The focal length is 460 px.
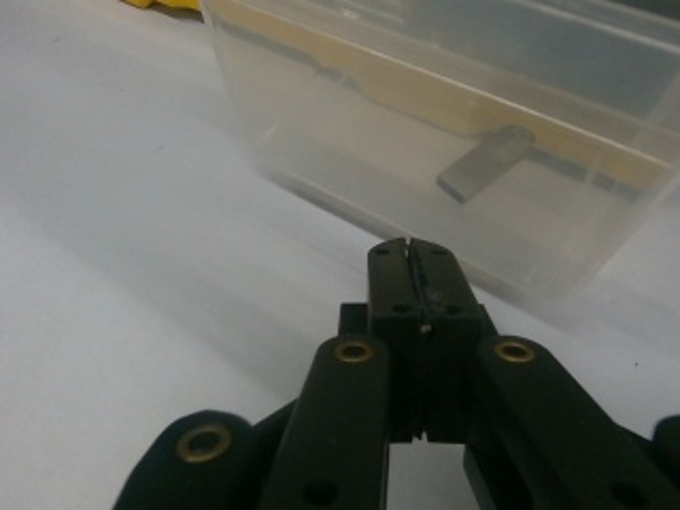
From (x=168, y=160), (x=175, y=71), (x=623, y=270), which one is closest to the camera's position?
(x=623, y=270)

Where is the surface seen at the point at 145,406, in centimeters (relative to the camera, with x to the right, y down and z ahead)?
(-5.6, 4.4, 13.6)

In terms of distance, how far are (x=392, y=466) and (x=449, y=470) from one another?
0.051 ft

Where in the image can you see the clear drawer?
[506,139]

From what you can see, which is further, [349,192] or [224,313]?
[349,192]

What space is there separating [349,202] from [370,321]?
0.335 feet

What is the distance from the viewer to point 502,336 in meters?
0.076

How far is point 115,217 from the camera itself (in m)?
0.175

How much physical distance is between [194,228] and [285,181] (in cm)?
3.9

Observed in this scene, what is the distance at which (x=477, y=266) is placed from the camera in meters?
0.160

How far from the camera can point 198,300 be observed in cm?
15.5

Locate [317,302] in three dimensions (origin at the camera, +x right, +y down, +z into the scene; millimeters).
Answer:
(-7, 16, 153)

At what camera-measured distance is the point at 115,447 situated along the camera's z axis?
5.14 inches

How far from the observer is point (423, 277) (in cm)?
9.1

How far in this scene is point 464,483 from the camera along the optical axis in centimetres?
12.3

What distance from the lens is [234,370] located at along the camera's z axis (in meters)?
0.142

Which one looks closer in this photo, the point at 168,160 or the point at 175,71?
the point at 168,160

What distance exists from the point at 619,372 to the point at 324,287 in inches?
3.80
